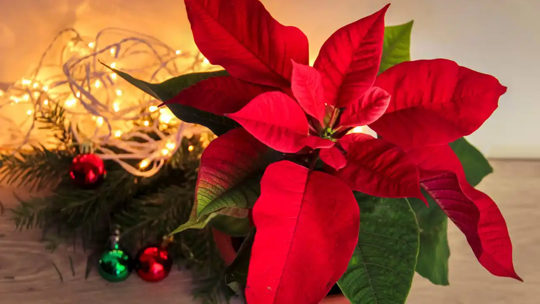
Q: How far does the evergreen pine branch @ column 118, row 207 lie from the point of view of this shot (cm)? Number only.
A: 51
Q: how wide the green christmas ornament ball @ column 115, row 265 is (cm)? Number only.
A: 3
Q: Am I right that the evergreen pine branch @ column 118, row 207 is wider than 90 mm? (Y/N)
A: Y
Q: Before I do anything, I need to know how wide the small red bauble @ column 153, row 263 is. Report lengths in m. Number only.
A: 0.03
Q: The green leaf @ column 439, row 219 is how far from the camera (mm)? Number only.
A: 472
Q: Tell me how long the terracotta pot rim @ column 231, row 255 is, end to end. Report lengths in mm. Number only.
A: 127
